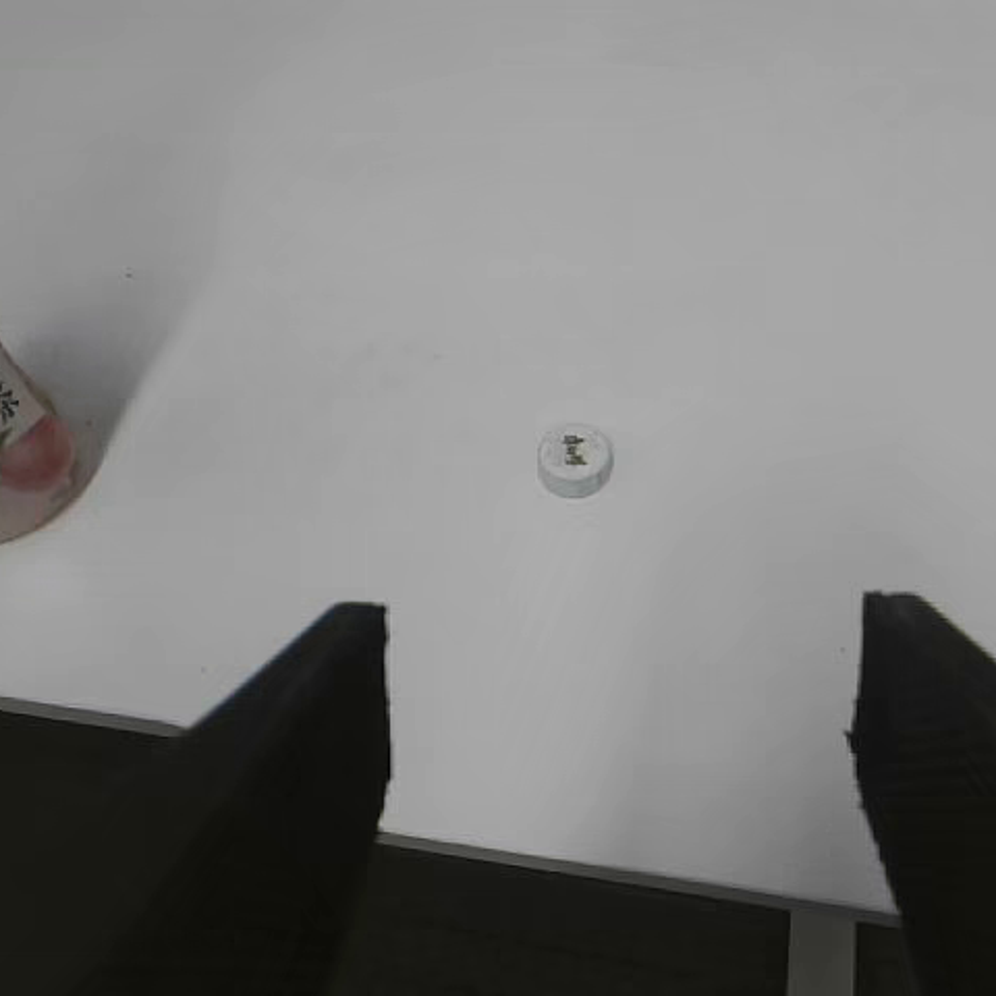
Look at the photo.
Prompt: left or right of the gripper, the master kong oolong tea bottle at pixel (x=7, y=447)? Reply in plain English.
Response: The master kong oolong tea bottle at pixel (x=7, y=447) is positioned to the gripper's left.

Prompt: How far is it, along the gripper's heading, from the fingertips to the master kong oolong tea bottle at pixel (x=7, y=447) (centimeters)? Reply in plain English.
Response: Looking down the gripper's axis, the fingertips are behind the master kong oolong tea bottle at pixel (x=7, y=447) by 24.4 cm.

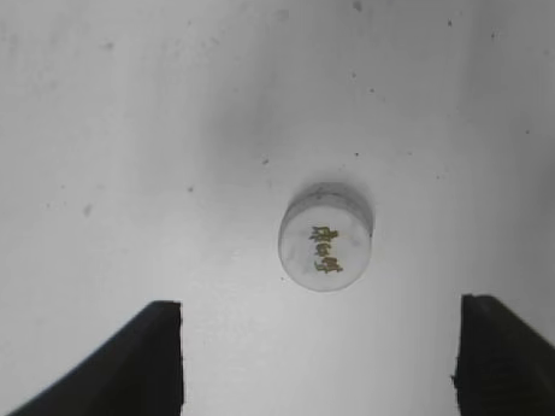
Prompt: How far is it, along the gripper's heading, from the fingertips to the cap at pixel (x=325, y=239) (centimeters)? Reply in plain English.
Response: Looking down the gripper's axis, the fingertips are behind the cap at pixel (x=325, y=239) by 5.9 cm.

